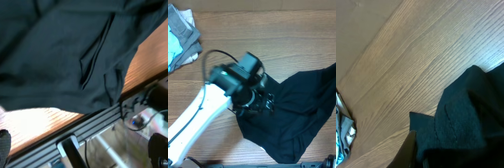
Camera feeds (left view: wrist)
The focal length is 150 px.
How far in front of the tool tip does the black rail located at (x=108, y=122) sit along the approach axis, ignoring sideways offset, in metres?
0.230 m from the fingertips.
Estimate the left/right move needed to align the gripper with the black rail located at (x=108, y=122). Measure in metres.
From here, 0.070 m to the right.
